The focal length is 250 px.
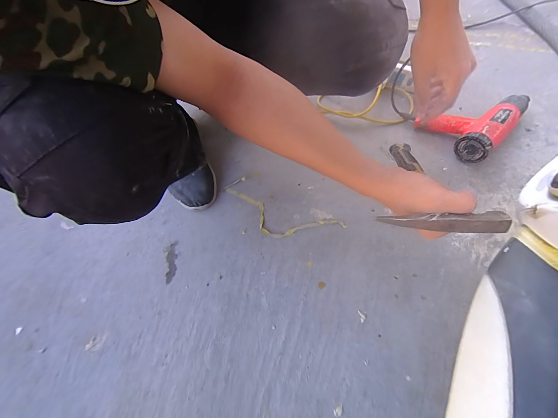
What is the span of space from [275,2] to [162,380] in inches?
24.72

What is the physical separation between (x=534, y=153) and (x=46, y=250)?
1.139m

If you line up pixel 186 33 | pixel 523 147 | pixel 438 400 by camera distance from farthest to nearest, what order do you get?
pixel 523 147 → pixel 438 400 → pixel 186 33

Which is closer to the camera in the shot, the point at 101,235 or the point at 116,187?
the point at 116,187

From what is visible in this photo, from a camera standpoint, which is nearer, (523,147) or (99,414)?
(99,414)

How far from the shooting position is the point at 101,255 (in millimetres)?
536

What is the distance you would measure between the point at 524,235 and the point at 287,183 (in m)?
0.410

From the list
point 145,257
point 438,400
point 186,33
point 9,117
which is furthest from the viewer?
point 145,257

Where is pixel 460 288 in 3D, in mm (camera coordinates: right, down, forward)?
(354, 156, 495)

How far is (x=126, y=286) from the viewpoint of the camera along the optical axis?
507mm

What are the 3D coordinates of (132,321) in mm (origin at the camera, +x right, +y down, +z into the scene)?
(-279, 214, 478)

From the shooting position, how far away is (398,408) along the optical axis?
41.4 centimetres

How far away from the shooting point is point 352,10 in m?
0.338

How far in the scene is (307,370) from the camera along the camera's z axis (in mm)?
442

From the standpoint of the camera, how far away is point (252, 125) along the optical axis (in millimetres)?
314

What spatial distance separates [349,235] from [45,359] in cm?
62.1

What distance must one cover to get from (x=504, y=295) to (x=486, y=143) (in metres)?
0.420

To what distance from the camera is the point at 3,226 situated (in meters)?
0.595

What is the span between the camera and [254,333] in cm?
47.0

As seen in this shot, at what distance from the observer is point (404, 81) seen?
0.673m

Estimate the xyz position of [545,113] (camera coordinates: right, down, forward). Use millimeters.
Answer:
(683, -246, 655)

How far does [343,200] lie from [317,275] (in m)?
0.178

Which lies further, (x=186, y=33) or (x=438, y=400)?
(x=438, y=400)
